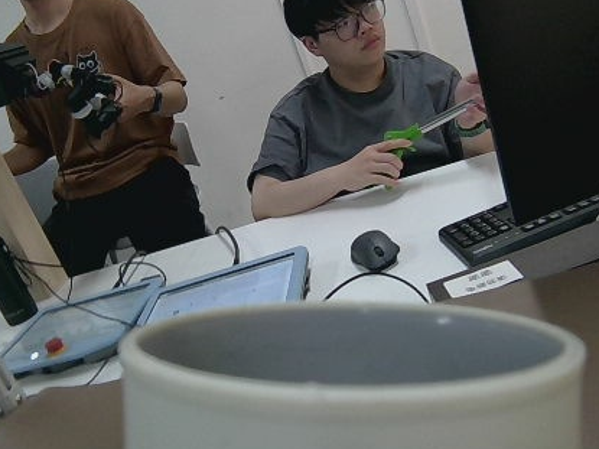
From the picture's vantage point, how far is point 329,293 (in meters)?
1.01

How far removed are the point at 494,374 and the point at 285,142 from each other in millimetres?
1394

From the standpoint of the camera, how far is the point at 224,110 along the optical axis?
2.64 meters

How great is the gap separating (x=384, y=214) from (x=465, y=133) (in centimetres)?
28.4

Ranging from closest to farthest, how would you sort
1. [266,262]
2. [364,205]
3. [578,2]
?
1. [578,2]
2. [266,262]
3. [364,205]

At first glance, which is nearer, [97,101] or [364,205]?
[364,205]

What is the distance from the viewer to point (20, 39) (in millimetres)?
1885

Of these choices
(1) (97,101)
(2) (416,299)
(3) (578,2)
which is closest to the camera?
(3) (578,2)

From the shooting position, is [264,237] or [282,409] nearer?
[282,409]

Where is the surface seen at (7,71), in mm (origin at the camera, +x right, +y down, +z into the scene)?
(-588, -309, 1328)

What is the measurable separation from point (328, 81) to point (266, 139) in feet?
0.65

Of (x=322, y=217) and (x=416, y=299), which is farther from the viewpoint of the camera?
(x=322, y=217)

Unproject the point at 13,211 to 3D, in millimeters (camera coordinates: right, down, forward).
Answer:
(-642, -29, 1485)

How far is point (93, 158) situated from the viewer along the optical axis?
72.18 inches

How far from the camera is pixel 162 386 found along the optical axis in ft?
0.33

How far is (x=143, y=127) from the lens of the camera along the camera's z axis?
6.037 ft

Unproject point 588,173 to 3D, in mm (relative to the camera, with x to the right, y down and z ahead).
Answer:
(301, -53, 704)

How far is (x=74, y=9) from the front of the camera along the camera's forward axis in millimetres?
1830

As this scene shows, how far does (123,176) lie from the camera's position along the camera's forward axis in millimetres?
1818

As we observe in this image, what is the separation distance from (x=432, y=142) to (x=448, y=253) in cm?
51.4

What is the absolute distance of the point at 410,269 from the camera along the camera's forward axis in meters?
1.01

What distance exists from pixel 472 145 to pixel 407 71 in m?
0.26

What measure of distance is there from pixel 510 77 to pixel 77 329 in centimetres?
88.4
